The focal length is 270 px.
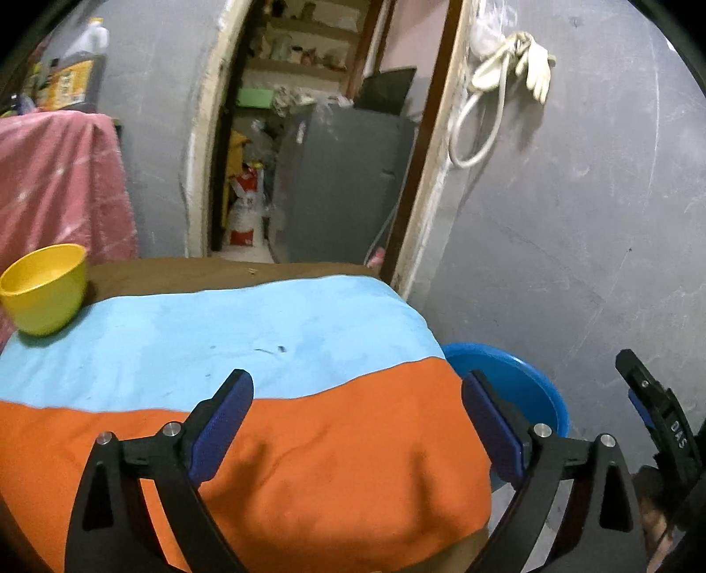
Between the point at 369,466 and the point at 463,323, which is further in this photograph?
the point at 463,323

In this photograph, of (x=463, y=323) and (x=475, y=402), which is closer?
(x=475, y=402)

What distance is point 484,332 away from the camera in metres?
0.796

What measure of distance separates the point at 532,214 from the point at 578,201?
0.505ft

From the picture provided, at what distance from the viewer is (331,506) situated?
0.408 ft

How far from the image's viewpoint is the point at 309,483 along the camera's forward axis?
0.133m

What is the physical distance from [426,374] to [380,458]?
0.084 metres

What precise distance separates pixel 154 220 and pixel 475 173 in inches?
38.91

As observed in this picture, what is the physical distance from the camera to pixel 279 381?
0.677 feet

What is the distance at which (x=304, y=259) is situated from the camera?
1.222 m

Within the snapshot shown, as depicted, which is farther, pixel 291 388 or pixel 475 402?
pixel 291 388

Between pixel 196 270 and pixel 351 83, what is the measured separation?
6.275 feet

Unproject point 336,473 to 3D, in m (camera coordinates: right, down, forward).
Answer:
(-0.012, 0.110, 0.143)

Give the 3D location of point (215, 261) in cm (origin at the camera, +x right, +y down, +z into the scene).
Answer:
(-18.2, -4.7, 31.9)

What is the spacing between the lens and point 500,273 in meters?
0.735

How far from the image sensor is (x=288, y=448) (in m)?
0.152

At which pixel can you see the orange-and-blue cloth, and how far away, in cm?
(274,352), 23.3 cm

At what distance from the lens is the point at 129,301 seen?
0.726 feet
